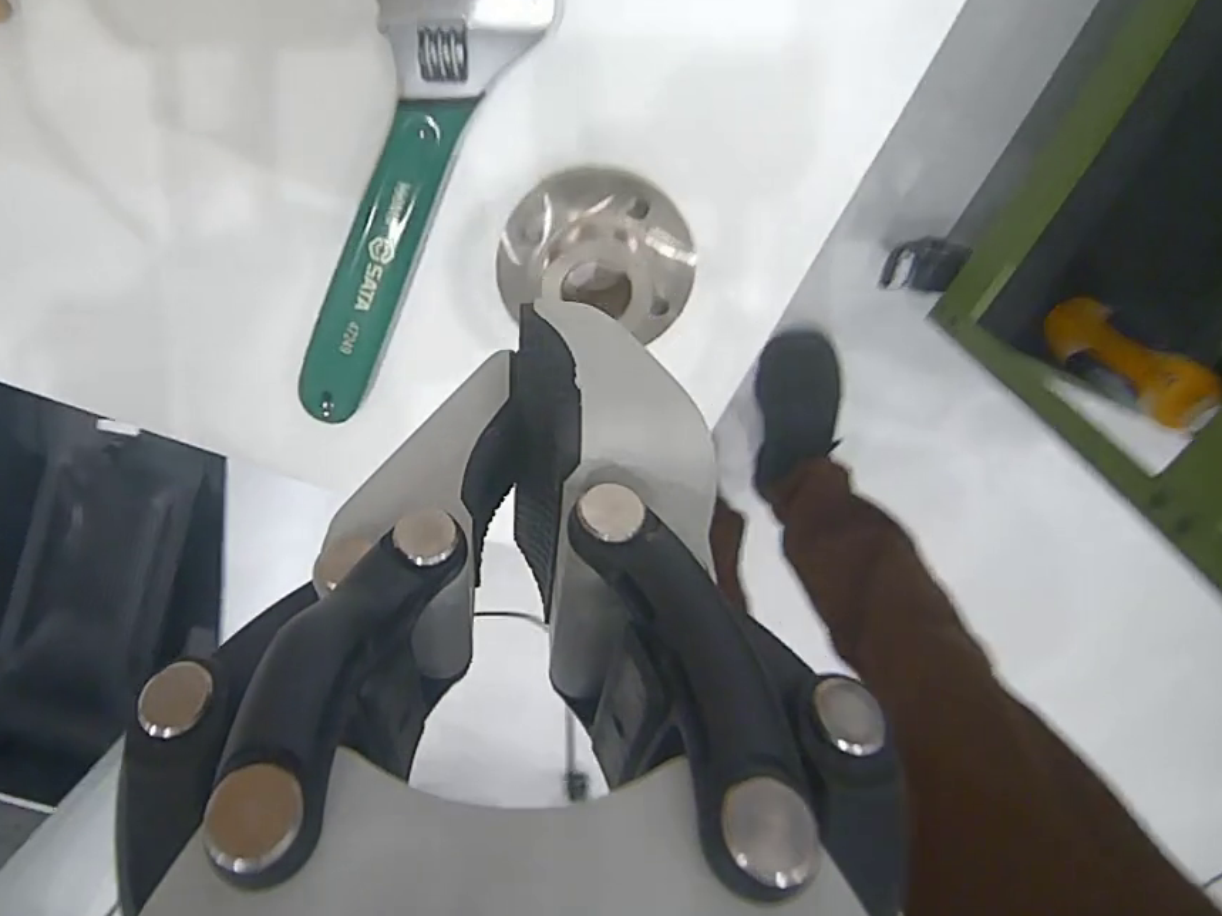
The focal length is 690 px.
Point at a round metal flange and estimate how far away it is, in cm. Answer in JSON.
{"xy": [596, 259], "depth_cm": 17.8}
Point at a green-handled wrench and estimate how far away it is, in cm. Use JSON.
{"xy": [420, 157], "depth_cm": 18.2}
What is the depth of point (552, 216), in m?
0.188
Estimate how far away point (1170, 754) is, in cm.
117.2
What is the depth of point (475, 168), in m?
0.190
